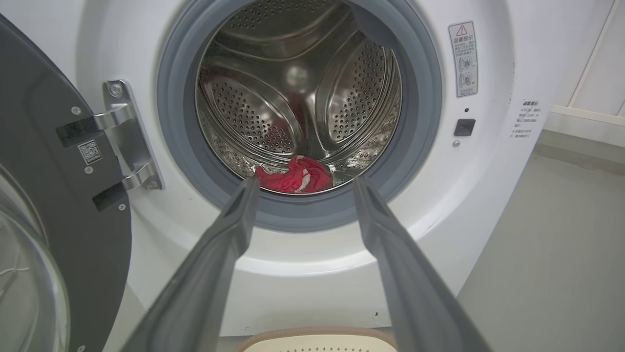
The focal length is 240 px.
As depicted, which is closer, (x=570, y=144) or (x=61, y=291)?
(x=61, y=291)

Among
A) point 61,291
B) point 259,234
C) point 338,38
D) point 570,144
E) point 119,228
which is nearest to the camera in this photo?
point 61,291

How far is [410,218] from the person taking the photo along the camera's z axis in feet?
1.241

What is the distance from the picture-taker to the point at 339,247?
405 mm

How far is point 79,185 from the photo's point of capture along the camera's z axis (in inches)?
8.98

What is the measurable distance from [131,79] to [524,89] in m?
0.444

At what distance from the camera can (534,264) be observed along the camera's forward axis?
2.182 feet

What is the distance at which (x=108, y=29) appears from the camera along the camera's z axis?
233 millimetres

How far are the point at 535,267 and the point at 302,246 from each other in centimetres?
72.8

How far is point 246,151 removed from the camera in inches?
28.47

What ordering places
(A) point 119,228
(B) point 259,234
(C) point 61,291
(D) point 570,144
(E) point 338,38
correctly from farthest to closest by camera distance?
1. (D) point 570,144
2. (E) point 338,38
3. (B) point 259,234
4. (A) point 119,228
5. (C) point 61,291

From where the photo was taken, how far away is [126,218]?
281 mm

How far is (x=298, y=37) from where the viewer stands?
58.3 cm

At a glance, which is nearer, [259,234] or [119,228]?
[119,228]

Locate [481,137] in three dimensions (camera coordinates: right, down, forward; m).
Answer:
(0.224, -0.043, 0.307)

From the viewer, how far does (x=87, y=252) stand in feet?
0.784

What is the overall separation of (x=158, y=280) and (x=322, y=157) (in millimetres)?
518

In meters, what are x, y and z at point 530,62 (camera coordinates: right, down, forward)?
(0.239, -0.117, 0.248)

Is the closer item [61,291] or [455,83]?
[61,291]

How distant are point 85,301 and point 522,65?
53.2cm

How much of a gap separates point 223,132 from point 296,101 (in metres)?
0.228

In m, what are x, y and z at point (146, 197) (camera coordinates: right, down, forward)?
(-0.230, 0.039, 0.333)

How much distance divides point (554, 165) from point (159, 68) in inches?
64.77
